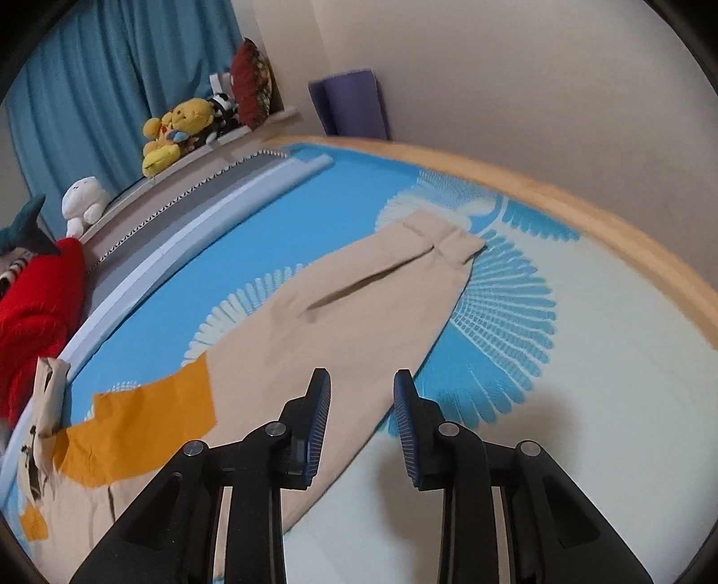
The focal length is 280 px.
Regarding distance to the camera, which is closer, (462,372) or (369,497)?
(369,497)

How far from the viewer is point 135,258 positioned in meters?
0.586

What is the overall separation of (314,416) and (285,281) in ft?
0.879

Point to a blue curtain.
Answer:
(103, 77)

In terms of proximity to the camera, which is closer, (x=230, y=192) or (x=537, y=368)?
(x=537, y=368)

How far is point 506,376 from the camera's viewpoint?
190 millimetres

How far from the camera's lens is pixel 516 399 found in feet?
0.575

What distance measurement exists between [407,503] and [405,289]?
0.635ft

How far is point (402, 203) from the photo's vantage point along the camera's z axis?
0.391 metres

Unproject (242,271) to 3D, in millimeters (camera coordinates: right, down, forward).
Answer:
(-171, -48, 373)

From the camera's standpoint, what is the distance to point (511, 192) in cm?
30.7

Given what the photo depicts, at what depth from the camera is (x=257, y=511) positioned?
0.045 m

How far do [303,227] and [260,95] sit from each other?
0.809 meters

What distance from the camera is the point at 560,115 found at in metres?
0.369

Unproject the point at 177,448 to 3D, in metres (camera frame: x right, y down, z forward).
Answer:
(-0.177, 0.139, 0.200)

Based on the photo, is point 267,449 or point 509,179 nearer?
point 267,449

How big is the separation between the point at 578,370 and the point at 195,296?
473 millimetres

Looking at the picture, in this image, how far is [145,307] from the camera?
39.0cm
